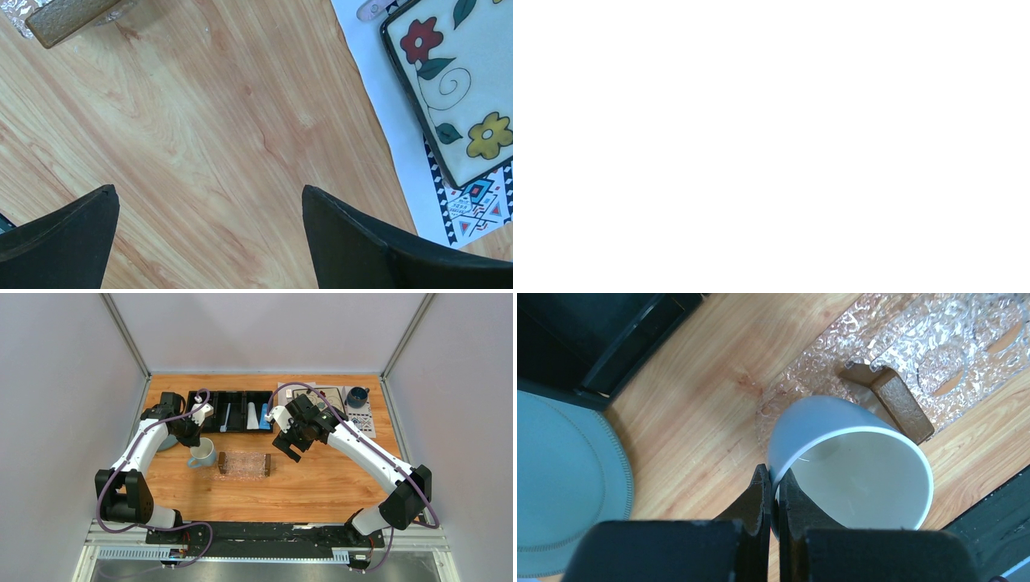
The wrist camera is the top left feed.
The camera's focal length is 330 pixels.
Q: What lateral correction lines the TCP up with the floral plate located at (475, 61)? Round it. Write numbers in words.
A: right: ten inches
